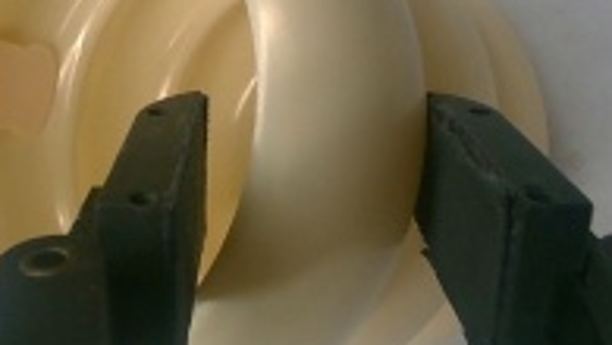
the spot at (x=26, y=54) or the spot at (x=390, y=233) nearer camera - the spot at (x=390, y=233)
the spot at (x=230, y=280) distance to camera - 92 mm
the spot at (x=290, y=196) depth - 90 mm
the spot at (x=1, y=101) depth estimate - 147 mm
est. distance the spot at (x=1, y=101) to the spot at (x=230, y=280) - 85 mm
